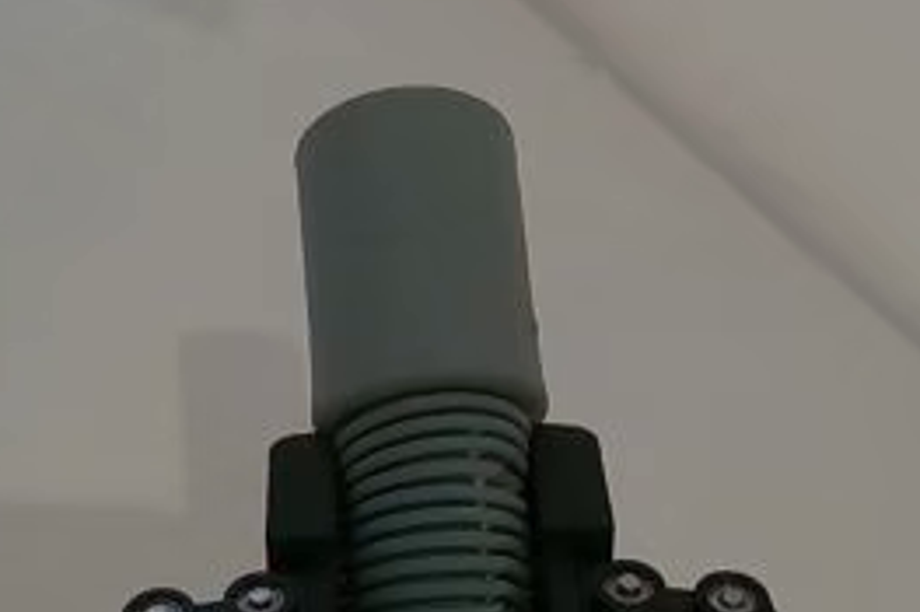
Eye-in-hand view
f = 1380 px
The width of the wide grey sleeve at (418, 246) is 2.9 cm.
